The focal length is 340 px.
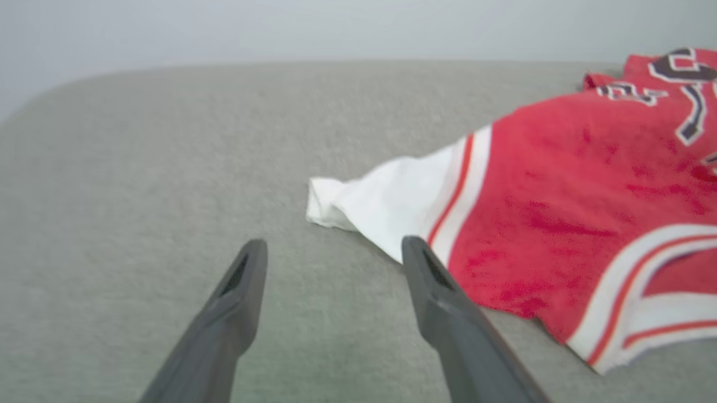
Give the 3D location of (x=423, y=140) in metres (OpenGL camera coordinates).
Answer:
(0.048, 0.045, -0.253)

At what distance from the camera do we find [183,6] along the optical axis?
1.260 ft

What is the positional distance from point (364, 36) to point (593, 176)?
0.339 meters

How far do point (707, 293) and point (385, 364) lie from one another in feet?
0.557

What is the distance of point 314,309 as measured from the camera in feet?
0.552

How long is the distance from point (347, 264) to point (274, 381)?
0.216 feet

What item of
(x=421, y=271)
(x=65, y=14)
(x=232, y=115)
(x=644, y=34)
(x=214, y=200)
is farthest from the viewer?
(x=644, y=34)

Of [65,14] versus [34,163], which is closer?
[34,163]

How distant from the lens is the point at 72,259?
0.182m

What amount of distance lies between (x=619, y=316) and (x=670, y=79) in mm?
191

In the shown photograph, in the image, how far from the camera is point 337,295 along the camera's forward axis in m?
0.173

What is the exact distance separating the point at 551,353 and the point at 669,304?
0.224ft

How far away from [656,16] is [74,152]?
28.35 inches

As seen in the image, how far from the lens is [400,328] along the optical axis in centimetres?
16.4

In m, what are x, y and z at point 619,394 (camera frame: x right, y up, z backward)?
(0.116, -0.086, -0.153)

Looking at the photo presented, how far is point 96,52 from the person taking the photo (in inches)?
16.00

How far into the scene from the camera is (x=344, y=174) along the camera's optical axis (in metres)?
0.229

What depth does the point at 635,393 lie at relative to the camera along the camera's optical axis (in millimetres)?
154

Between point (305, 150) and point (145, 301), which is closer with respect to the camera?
point (145, 301)

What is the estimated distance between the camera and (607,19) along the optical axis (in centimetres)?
47.3

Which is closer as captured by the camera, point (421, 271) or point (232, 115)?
point (421, 271)

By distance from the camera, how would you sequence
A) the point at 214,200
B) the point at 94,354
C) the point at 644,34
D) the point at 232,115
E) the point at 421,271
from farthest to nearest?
the point at 644,34, the point at 232,115, the point at 214,200, the point at 94,354, the point at 421,271

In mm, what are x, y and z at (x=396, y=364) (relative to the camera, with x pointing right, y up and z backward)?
(17, -73, -155)
